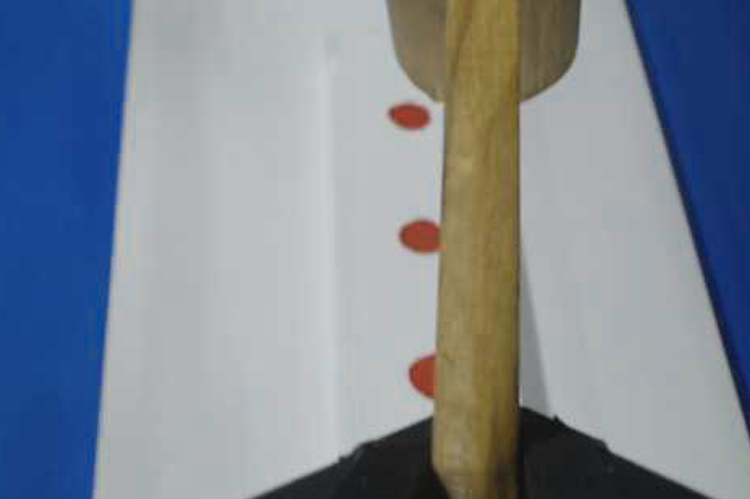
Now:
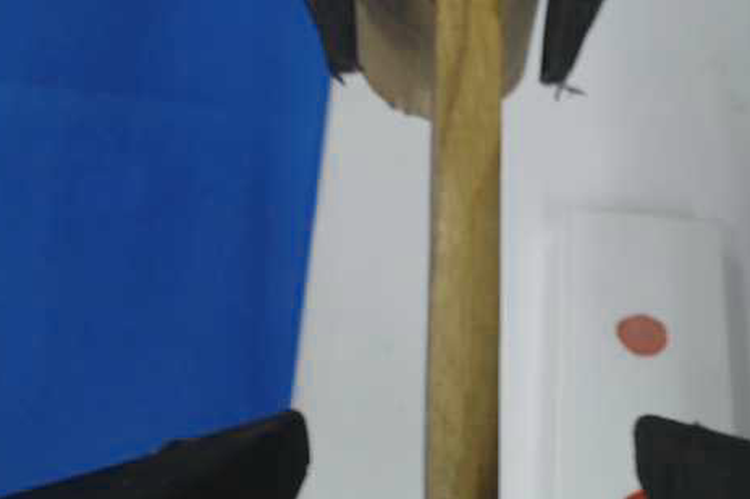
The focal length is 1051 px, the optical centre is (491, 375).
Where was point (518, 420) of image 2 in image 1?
[316, 198]
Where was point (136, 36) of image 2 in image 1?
out of view
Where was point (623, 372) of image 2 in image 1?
[394, 140]
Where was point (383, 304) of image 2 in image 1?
[199, 127]
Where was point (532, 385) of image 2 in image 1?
[327, 172]
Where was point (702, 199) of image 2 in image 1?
hidden
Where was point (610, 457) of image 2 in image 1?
[387, 200]
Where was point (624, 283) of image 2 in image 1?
[393, 83]
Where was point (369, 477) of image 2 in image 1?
[193, 247]
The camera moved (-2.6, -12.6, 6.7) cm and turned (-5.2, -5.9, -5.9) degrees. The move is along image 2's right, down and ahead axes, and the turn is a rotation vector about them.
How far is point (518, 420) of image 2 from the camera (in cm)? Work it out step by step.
In image 1: (316, 198)
Lens distortion: small
Corrected for the turn = (316, 198) rotated by (5.2, 5.9, 5.9) degrees = (447, 89)
Parallax in y = 89 - 420 = -331 px
Pixels from centre = 89 - 375 = -286 px
Depth = (focal length * move down - pixels from centre * move ahead) / parallax = (1051 * (-12.6) - (-286) * 6.7) / (-331) = (-13242.6 - (-1916.2)) / (-331) = -11326.4 / (-331) = 34.2 cm
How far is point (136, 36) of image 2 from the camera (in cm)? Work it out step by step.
In image 1: out of view, so can't triangulate
Estimated depth ~ 40.6 cm
